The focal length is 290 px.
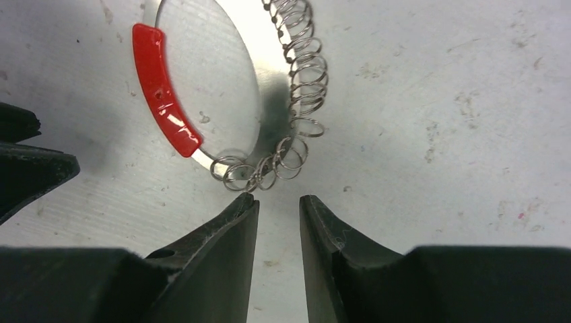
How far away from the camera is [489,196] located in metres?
0.225

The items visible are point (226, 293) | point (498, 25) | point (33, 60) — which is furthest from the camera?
point (498, 25)

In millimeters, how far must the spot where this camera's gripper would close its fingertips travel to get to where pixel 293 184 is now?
57

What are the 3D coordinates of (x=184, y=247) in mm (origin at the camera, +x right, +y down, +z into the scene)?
(-26, 23, 76)

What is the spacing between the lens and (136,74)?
0.573ft

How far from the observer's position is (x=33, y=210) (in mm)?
192

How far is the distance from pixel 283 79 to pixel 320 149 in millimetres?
53

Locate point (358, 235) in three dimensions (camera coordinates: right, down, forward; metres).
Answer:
(0.022, 0.022, 0.087)

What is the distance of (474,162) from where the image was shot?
0.706 feet

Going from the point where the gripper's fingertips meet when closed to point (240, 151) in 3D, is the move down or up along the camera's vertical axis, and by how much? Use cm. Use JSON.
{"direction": "up", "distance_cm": 2.5}

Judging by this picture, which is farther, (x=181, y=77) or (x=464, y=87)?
(x=464, y=87)

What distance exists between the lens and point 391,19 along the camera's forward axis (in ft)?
0.593

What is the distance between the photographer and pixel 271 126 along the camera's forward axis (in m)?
0.192

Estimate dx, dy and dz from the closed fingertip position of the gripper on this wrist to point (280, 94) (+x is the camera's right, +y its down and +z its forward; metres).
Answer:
(0.001, -0.061, 0.038)

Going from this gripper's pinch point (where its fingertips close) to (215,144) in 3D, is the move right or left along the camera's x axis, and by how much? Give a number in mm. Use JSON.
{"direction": "left", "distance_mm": 42}

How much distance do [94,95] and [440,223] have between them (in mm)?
259

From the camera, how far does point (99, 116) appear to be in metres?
0.180

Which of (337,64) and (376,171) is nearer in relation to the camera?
(337,64)

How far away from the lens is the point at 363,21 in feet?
0.589

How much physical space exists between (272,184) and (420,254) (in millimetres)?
172

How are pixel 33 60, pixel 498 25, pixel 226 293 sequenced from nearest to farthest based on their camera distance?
pixel 226 293, pixel 33 60, pixel 498 25

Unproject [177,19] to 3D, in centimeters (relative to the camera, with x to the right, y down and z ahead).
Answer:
(-6.2, -8.3, 16.9)

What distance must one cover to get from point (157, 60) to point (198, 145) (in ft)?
0.185

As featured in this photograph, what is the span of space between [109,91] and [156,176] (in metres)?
0.059

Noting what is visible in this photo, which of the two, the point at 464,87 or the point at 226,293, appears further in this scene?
the point at 464,87

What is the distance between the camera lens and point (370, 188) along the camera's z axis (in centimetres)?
21.3

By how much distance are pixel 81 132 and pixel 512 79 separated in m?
0.289
